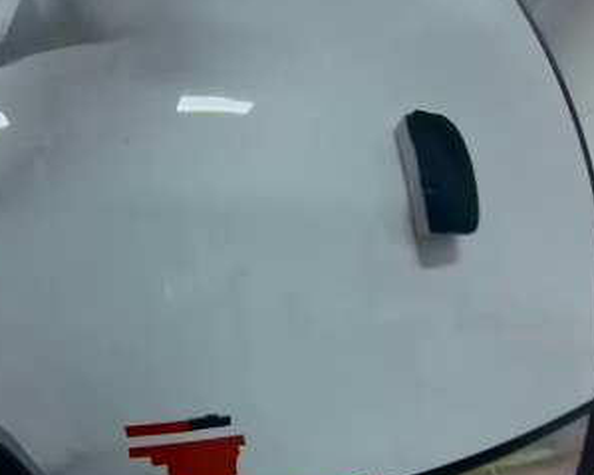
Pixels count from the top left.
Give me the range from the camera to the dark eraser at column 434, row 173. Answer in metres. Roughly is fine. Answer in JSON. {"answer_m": 0.28}
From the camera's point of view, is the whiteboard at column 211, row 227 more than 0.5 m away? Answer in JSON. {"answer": false}
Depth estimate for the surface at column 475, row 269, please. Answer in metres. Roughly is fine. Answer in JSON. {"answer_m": 0.32}
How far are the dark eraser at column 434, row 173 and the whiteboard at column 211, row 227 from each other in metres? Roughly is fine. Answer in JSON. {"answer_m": 0.20}
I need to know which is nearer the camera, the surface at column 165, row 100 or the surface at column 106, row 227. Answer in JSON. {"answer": "surface at column 106, row 227"}
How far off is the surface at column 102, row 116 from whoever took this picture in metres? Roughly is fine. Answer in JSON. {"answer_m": 0.24}
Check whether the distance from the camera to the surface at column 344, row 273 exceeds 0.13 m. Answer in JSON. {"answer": true}
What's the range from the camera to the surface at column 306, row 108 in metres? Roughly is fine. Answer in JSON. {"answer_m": 0.30}
